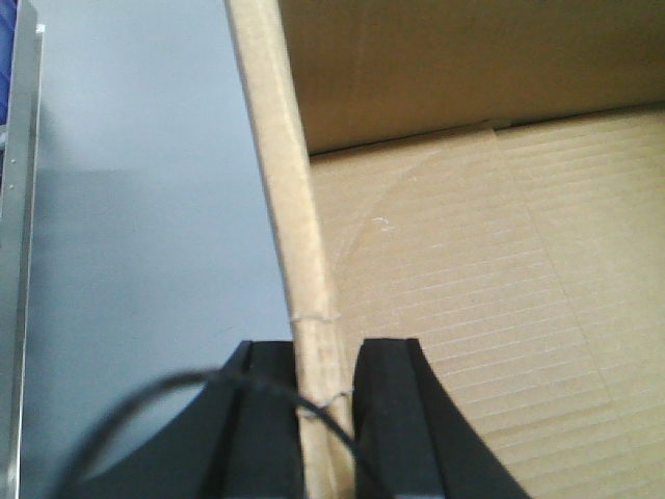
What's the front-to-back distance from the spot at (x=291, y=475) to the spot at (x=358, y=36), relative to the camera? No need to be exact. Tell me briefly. Roughly 17 cm farther from the camera.
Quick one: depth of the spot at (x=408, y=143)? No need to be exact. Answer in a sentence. The spot at (x=408, y=143) sits about 33 cm away.
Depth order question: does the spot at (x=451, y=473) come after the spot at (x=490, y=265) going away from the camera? No.
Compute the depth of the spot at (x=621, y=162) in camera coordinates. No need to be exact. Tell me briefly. Roughly 34 cm.
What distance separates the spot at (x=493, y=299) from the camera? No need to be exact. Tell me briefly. Approximately 30 cm.
